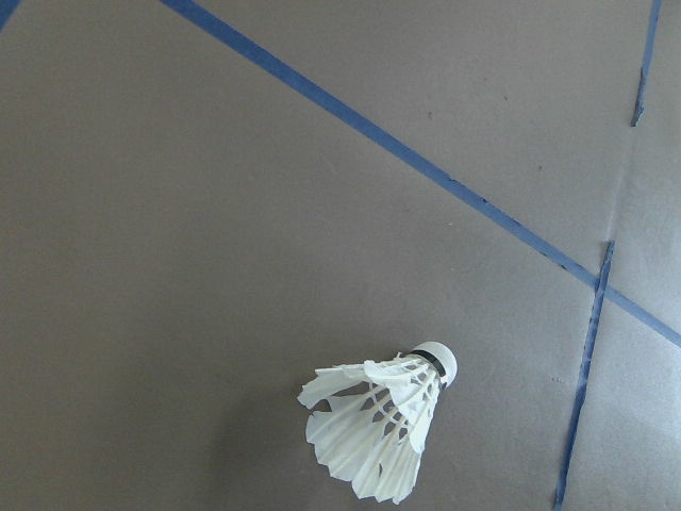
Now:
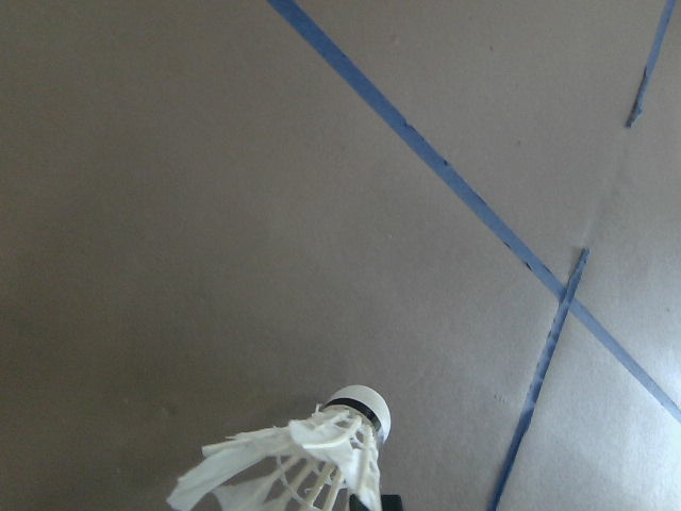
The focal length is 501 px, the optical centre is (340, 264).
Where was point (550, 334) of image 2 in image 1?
[591, 320]
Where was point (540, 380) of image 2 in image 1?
[588, 359]
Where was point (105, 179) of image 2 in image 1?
[256, 275]
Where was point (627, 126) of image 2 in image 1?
[632, 125]
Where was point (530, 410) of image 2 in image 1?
[583, 385]
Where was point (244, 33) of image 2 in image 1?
[325, 144]
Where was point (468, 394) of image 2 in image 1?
[531, 381]
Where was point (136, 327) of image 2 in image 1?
[291, 374]
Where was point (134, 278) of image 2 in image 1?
[284, 340]
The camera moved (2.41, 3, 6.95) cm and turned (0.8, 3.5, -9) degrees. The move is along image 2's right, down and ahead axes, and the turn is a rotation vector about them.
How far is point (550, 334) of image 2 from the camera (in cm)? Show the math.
Match in image 1: (591, 320)
Lens distortion: small
With the camera's turn undone = (591, 320) rotated by (-0.8, -3.5, 9) degrees = (542, 361)
Parallax in y = 361 − 334 = 27 px
Pixels from centre = 361 − 264 = 97 px
Depth = (focal length × move down − pixels from centre × move ahead) / parallax = (501 × 3 − 97 × 6.95) / 27 = (1503 − 674.15) / 27 = 828.85 / 27 = 30.7 cm
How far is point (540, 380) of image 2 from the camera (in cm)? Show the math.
Match in image 1: (588, 359)
Lens distortion: small
With the camera's turn undone = (588, 359) rotated by (-0.8, -3.5, 9) degrees = (534, 398)
Parallax in y = 398 − 380 = 18 px
Pixels from centre = 398 − 264 = 134 px
Depth = (focal length × move down − pixels from centre × move ahead) / parallax = (501 × 3 − 134 × 6.95) / 18 = (1503 − 931.3) / 18 = 571.7 / 18 = 31.8 cm
